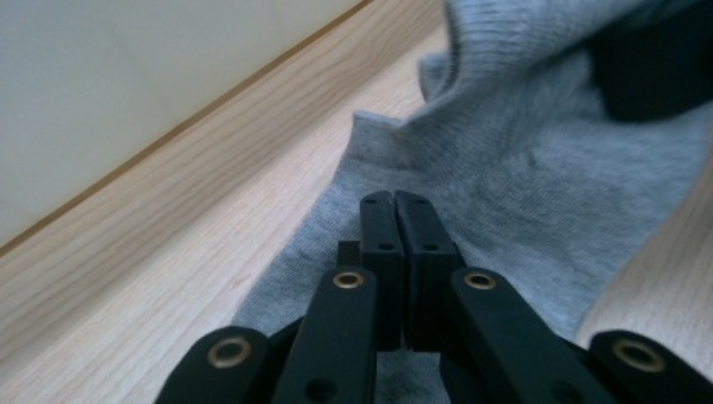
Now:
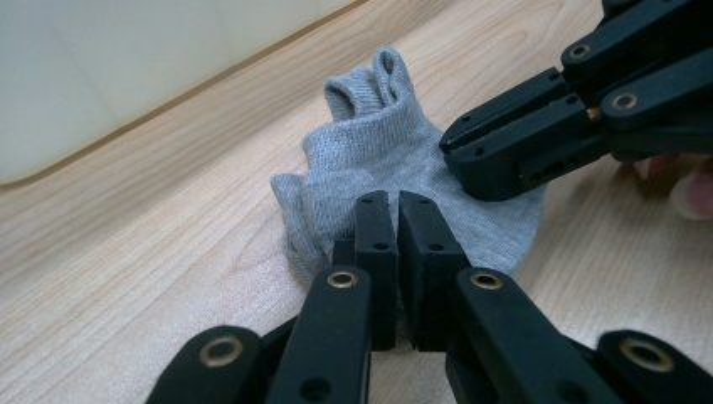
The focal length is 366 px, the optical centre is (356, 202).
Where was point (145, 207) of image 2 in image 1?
[57, 333]
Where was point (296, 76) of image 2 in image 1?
[255, 131]
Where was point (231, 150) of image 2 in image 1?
[167, 244]
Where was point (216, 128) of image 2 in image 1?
[153, 212]
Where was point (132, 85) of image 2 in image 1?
[39, 175]
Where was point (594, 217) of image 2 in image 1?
hidden
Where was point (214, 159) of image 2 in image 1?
[146, 258]
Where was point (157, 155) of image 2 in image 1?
[81, 254]
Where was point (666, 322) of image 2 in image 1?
out of view
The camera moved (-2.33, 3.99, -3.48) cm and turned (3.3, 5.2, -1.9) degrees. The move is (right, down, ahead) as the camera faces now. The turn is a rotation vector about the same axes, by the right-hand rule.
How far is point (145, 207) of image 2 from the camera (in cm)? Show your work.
Match in image 1: (57, 333)
Lens distortion: small
With the camera's turn undone = (57, 333) rotated by (-3.3, -5.2, 1.9) degrees = (-16, 358)
Shift in x = -16 − 145 = -161 px
Pixels from centre = -16 − 356 = -372 px
Depth = (focal length × move right − pixels from centre × move ahead) ÷ shift = (366 × (-2.33) − (-372) × (-3.48)) ÷ (-161) = (-852.78 − 1294.56) ÷ (-161) = -2147.34 ÷ (-161) = 13.3 cm
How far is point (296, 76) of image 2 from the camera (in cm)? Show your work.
Match in image 1: (255, 131)
Lens distortion: small
With the camera's turn undone = (255, 131) rotated by (-3.3, -5.2, 1.9) degrees = (222, 147)
Shift in x = 222 − 296 = -74 px
Pixels from centre = 222 − 356 = -134 px
Depth = (focal length × move right − pixels from centre × move ahead) ÷ shift = (366 × (-2.33) − (-134) × (-3.48)) ÷ (-74) = (-852.78 − 466.32) ÷ (-74) = -1319.1 ÷ (-74) = 17.8 cm
